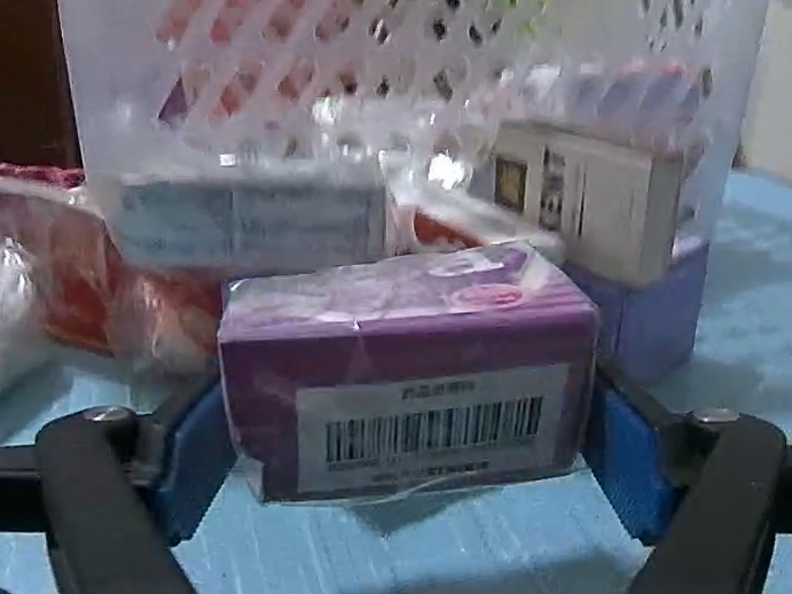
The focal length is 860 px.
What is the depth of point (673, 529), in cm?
7.7
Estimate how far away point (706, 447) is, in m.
0.105
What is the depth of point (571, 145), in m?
0.231
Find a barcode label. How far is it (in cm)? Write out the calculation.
Location: (405, 435)
Opposite edges: (298, 443), (560, 418)
Apparent span = √((560 − 298)² + (443 − 418)²) = 263 px
True span ≈ 4.3 cm
Depth = focal length × true span ÷ apparent span = 860 × 4.3 ÷ 263 = 14.1 cm
